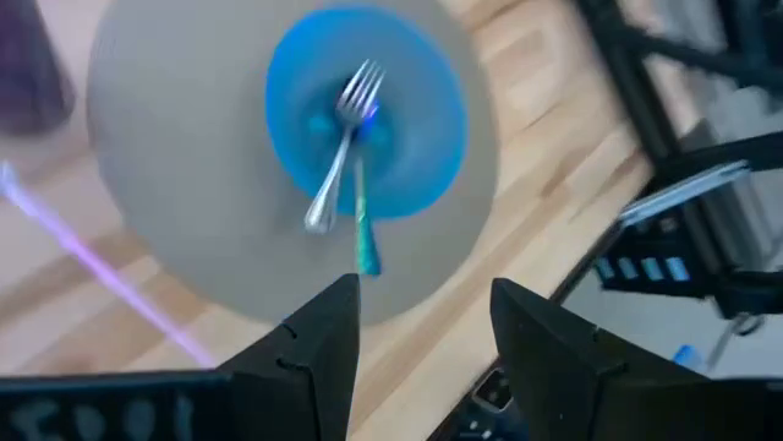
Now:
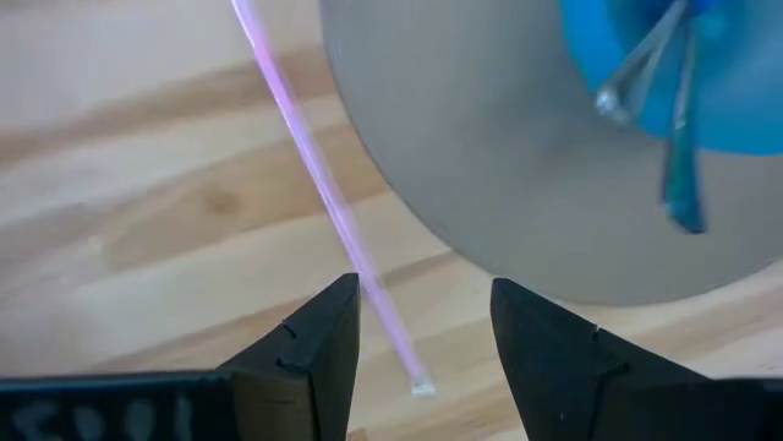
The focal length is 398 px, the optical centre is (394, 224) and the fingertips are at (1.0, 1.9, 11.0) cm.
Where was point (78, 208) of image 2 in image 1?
out of view
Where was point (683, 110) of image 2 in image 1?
[361, 208]
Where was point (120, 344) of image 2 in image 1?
out of view
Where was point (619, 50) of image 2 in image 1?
[316, 182]
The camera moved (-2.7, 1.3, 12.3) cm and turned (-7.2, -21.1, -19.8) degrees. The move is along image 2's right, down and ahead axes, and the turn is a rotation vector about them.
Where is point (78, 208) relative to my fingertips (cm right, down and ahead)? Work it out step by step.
Match in image 1: out of view, so can't triangulate
Depth by eye ≈ 21.5 cm
Right of the camera ≈ -17.3 cm
Down from the camera ≈ -0.8 cm
Offset = (right, down, depth) − fingertips = (-17.3, -0.8, 21.5) − (1.0, 1.9, 11.0) = (-18.3, -2.7, 10.5) cm
If I closed now, would that point be between the fingertips? no
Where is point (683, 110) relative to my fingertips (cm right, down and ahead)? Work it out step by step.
Match in image 1: (361, 208)
Lens distortion: small
With the camera's turn undone = (361, 208) rotated by (7.2, 21.1, 19.8) degrees = (526, 172)
Parallax in x = 526 − 683 = -157 px
Pixels from centre = 526 − 394 = 132 px
Depth = (focal length × move right − pixels from centre × move ahead) ÷ parallax = (398 × (-2.7) − 132 × 12.3) ÷ (-157) = (-1074.6 − 1623.6) ÷ (-157) = -2698.2 ÷ (-157) = 17.2 cm
Right of the camera ≈ 12.7 cm
Down from the camera ≈ -4.9 cm
Offset = (right, down, depth) − fingertips = (12.7, -4.9, 17.2) − (1.0, 1.9, 11.0) = (11.7, -6.8, 6.2) cm
If I closed now, would that point be between the fingertips? no
